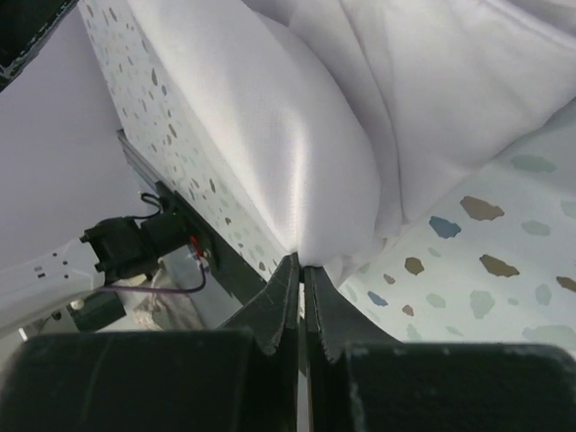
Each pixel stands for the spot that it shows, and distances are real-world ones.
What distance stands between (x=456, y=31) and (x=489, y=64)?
0.064 feet

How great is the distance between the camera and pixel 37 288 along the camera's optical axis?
495mm

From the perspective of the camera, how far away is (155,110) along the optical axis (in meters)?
0.531

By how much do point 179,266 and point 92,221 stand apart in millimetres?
207

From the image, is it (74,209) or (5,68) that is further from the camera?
(74,209)

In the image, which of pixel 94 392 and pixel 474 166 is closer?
pixel 94 392

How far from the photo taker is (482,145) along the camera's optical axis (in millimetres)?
158

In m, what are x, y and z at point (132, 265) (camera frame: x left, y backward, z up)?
(0.222, -0.566, -0.070)

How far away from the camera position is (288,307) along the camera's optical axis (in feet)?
0.303

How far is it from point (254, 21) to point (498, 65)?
9.9cm

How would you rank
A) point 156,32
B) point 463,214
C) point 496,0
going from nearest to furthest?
point 496,0
point 156,32
point 463,214

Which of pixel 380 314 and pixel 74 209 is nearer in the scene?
pixel 380 314

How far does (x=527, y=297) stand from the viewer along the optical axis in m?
0.176

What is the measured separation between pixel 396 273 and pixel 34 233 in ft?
2.584

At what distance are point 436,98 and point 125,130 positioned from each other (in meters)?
0.701

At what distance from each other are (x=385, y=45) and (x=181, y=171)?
0.428 meters

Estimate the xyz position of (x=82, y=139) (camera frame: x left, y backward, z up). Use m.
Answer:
(0.391, -0.758, 0.147)

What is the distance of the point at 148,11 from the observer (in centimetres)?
16.6

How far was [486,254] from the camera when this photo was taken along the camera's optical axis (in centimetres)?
18.5

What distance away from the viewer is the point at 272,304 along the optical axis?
0.305 feet

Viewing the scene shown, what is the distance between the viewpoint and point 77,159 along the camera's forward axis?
0.772 m

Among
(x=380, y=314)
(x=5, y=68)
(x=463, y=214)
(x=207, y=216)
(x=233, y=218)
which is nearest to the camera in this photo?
(x=463, y=214)

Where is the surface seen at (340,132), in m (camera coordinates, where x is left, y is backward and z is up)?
(-0.020, -0.151, 0.033)
